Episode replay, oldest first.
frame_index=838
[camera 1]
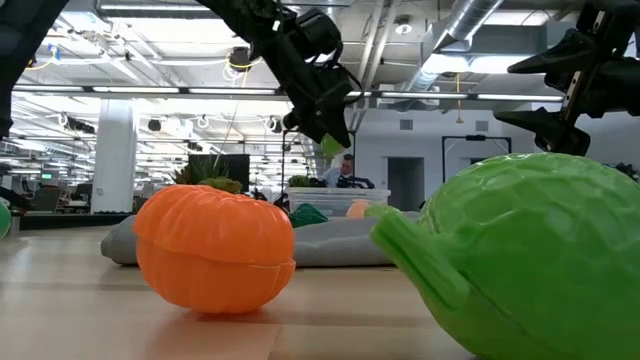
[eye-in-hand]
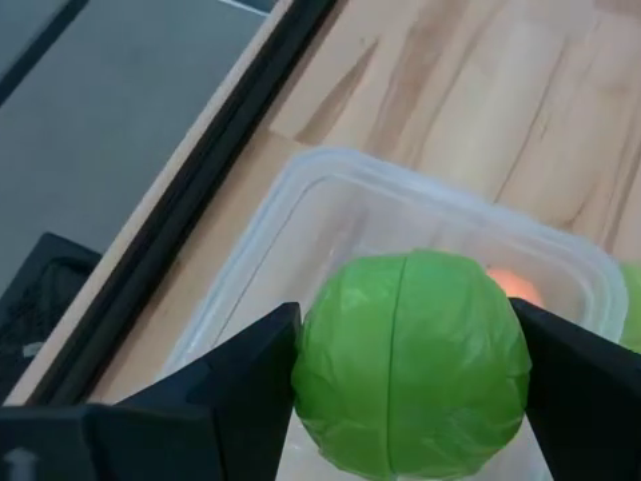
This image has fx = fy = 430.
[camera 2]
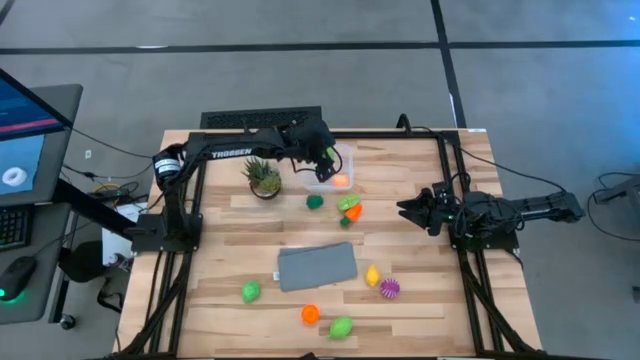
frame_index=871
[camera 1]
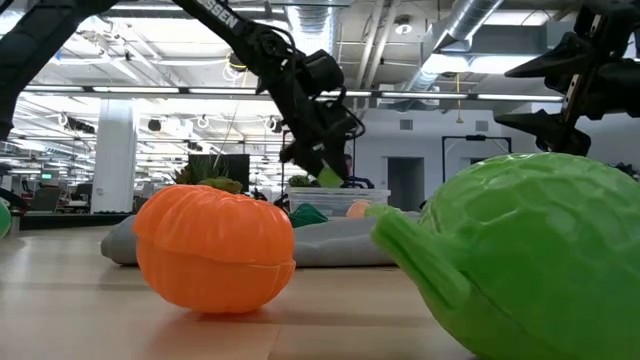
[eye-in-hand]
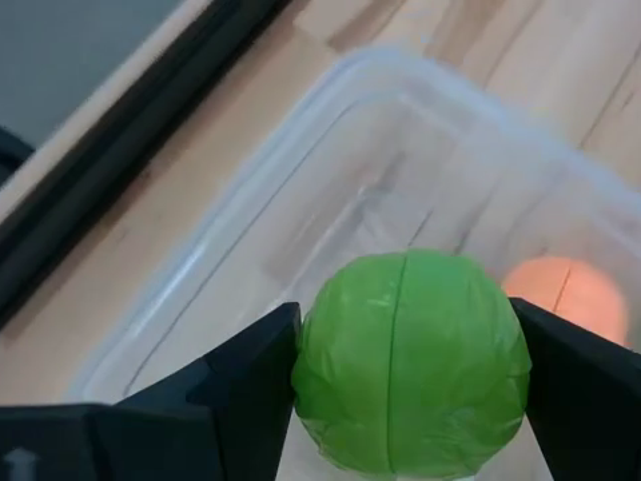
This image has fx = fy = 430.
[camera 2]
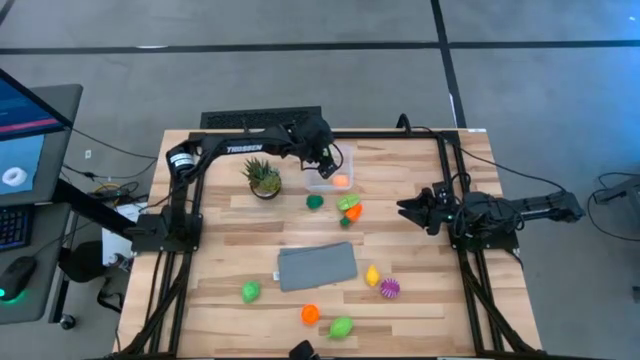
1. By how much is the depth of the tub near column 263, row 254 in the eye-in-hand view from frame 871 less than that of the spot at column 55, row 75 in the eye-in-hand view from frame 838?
134.1 cm
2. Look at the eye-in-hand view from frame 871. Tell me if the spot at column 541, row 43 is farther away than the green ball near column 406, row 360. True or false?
True
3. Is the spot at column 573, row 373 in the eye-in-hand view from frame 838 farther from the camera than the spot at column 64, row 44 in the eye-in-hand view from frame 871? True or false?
False
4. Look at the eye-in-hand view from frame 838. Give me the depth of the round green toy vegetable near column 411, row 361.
7.5 cm
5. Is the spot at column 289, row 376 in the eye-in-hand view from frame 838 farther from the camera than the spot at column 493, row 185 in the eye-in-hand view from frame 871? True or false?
False
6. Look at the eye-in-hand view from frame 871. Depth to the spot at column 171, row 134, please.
21.7 cm
